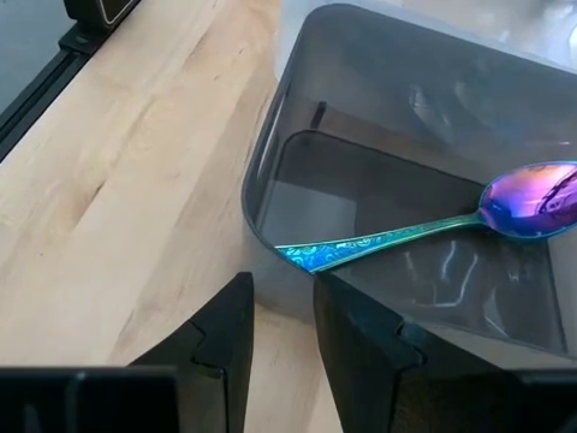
The arm's lateral step to align the jaws with the iridescent spoon is 14.2 cm right.
In the gripper's forward direction, the gap from the tips to the iridescent spoon measures 10.2 cm.
